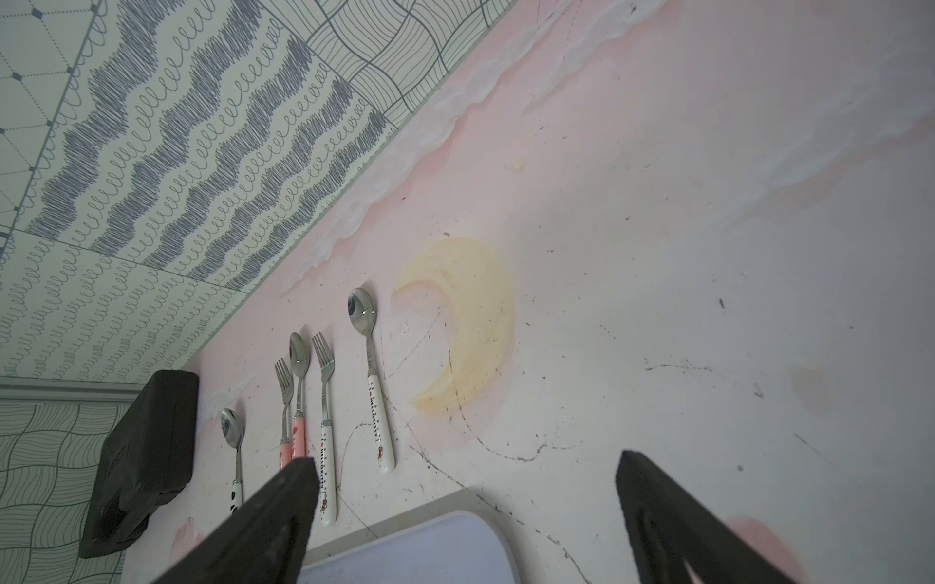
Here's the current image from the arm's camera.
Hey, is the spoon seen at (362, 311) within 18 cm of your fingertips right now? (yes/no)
no

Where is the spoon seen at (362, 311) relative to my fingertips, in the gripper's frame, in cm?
11.0 cm to the left; 9.0 cm down; 23.8 cm forward

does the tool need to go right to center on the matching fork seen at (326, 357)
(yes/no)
no

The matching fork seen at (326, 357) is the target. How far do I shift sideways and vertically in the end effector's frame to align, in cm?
16.4 cm to the left; 15.5 cm down

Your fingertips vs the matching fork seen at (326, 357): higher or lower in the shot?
lower

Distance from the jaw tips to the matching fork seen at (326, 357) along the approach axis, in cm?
24.7 cm

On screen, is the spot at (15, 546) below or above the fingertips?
below

